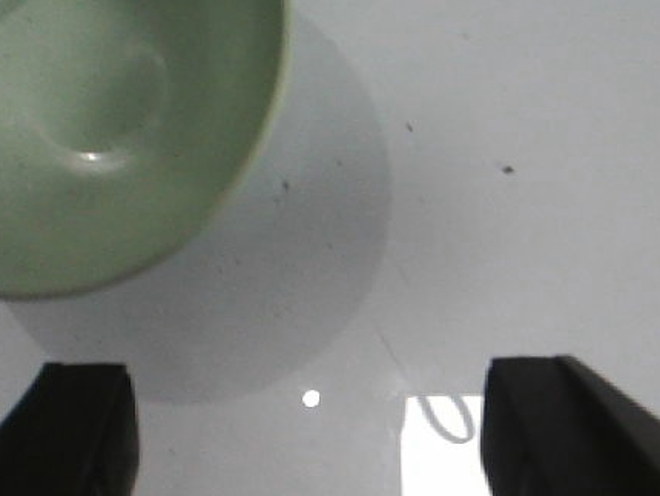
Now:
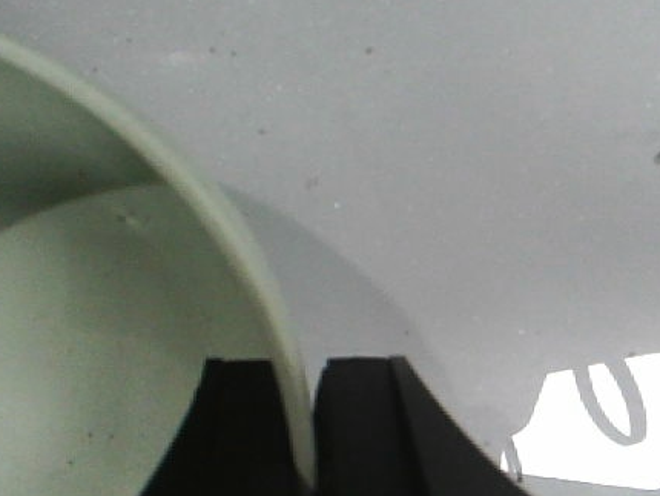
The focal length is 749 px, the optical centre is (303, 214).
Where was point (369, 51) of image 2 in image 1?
out of view
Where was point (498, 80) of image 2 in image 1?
out of view
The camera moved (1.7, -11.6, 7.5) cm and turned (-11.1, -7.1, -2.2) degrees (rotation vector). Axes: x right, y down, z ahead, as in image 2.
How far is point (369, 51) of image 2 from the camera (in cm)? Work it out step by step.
Match in image 1: out of view, so can't triangulate
Depth by eye ≈ 14.4 cm
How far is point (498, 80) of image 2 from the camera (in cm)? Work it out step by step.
Match in image 1: out of view, so can't triangulate
Depth by eye ≈ 14.0 cm
